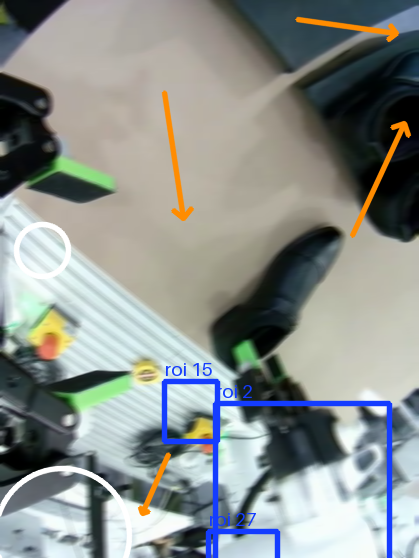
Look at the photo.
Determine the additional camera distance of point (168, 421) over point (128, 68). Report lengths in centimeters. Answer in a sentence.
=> The extra depth of point (168, 421) over point (128, 68) is 50 cm.
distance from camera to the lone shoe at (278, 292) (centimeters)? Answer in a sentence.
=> The z-distance from the camera to the lone shoe at (278, 292) is 45 cm.
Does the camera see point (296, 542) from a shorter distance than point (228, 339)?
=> Yes.
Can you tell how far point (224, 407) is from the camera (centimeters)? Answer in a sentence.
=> By my estimate, point (224, 407) is 83 cm from the camera.
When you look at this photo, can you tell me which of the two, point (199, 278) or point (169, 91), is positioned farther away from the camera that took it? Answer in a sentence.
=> When point (199, 278) and point (169, 91) are compared by camera distance, the farther is point (199, 278).
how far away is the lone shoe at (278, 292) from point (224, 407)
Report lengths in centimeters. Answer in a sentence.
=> Taking depth into account, point (224, 407) and the lone shoe at (278, 292) are 52 cm apart.
